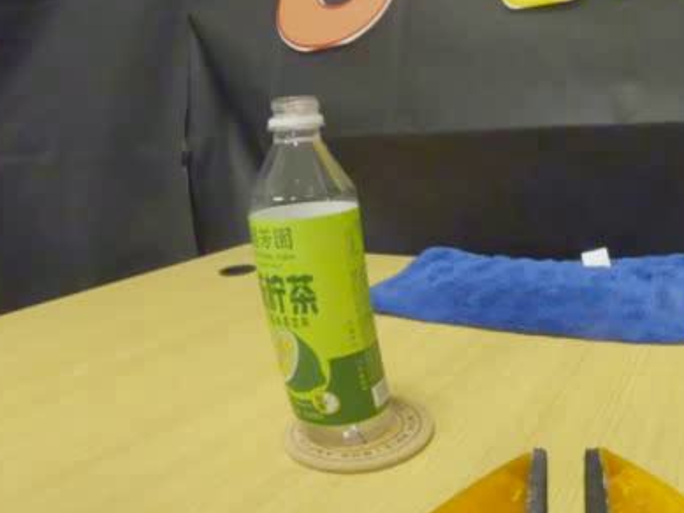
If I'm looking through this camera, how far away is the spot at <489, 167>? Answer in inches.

The depth is 28.8 in.

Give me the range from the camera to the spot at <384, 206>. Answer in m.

I'd estimate 0.881 m.

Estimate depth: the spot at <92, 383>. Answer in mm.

Roughly 466 mm from the viewpoint.

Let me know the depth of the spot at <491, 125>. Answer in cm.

About 71.3 cm.

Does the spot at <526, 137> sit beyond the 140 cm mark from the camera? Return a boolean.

False

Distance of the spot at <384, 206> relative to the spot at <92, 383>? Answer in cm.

Somewhere around 55.1 cm.

